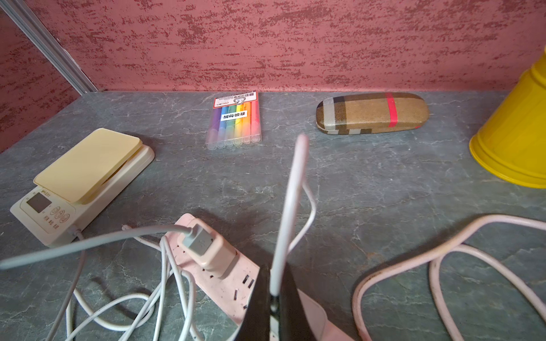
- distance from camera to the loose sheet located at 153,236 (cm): No loose sheet in this image.
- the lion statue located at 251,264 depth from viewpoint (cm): Lion statue not found.
